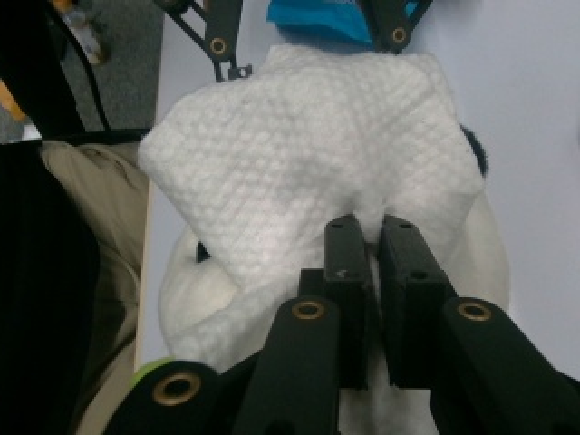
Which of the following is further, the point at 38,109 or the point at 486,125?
the point at 38,109

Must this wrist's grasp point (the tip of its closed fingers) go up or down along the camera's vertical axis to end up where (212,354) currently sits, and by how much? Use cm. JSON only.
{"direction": "down", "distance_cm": 2.5}

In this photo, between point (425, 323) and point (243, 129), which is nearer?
point (425, 323)

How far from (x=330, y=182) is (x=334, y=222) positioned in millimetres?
11

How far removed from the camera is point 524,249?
0.253 meters

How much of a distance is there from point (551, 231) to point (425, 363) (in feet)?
0.797

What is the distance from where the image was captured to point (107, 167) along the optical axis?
398 mm

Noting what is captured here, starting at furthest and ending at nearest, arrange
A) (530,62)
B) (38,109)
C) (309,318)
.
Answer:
1. (38,109)
2. (530,62)
3. (309,318)

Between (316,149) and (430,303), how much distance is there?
5.0 cm

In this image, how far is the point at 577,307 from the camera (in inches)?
9.32

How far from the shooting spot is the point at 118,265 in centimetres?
38.9

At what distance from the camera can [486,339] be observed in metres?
0.058

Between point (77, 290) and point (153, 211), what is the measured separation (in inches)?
5.14

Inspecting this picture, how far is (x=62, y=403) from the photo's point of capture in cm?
32.2

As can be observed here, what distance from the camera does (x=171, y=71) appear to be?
12.60 inches

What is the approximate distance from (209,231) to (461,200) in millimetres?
73

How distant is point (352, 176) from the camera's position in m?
0.103

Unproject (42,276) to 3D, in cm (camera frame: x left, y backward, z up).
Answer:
(19.1, -32.3, -4.6)

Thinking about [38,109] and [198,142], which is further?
[38,109]

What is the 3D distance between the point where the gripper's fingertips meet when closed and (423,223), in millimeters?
20

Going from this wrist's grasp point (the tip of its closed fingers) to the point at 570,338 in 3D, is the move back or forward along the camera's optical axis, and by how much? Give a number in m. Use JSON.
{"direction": "forward", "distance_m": 0.118}

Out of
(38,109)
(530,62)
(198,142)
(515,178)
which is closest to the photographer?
(198,142)

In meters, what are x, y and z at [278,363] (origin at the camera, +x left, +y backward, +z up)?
(0.002, -0.058, -0.021)

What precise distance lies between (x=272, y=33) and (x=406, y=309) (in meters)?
0.316

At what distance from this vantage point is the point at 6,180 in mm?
334

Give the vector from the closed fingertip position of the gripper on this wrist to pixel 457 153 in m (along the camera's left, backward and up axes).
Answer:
(-0.029, 0.000, 0.026)

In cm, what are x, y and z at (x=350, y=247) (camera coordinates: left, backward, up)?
(-1.4, -8.7, -0.7)
